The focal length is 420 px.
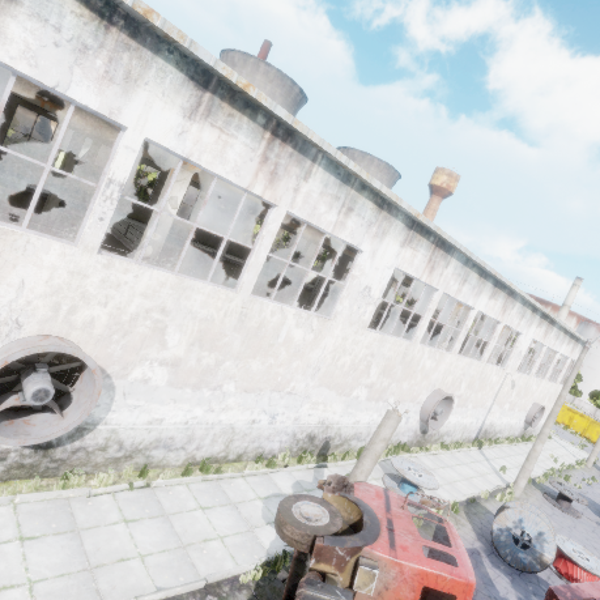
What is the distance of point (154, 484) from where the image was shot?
37.4 ft

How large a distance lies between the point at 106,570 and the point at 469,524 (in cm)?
1354

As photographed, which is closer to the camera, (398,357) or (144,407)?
(144,407)

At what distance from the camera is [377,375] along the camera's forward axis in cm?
1741

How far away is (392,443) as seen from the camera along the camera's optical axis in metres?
20.3

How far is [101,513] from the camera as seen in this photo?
993 cm

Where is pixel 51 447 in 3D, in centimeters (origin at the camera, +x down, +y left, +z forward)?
(332, 558, 1007)

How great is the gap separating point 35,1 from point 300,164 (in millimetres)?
6183

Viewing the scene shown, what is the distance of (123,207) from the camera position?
87.4ft

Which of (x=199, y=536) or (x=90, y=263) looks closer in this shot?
(x=90, y=263)

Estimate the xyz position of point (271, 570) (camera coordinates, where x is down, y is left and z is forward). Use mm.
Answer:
(6371, 628, 10242)

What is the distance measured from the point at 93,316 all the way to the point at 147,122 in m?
4.31

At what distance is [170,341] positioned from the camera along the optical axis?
10.9 m

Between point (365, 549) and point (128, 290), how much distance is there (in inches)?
282

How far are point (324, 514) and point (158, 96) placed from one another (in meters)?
8.98

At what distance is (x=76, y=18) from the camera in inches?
290

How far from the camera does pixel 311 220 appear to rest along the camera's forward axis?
40.0 feet

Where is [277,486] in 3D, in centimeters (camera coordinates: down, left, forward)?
(591, 64, 1365)

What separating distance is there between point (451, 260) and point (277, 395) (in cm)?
957

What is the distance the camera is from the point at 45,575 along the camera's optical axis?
808 cm

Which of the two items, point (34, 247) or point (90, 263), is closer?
point (34, 247)

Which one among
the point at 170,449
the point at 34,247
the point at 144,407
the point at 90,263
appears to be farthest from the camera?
the point at 170,449

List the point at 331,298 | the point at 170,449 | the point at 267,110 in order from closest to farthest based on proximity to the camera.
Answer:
the point at 267,110
the point at 170,449
the point at 331,298
